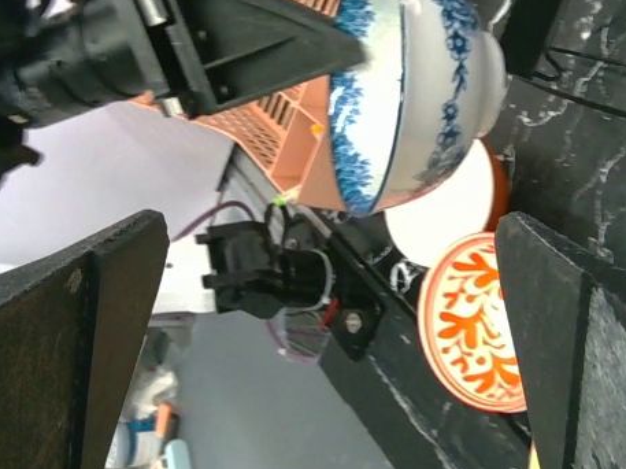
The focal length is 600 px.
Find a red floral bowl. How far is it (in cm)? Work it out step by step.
Pixel: (465, 328)
Edges: (449, 247), (480, 407)
Apparent span = √((480 - 449)² + (407 - 247)²) = 163 px
Physical span ≈ 10.8 cm
Distance from the camera = focal length · physical span / apparent span = 600 · 10.8 / 163 = 39.8 cm
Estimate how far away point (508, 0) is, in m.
0.529
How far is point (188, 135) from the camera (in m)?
0.846
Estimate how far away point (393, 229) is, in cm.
51.4
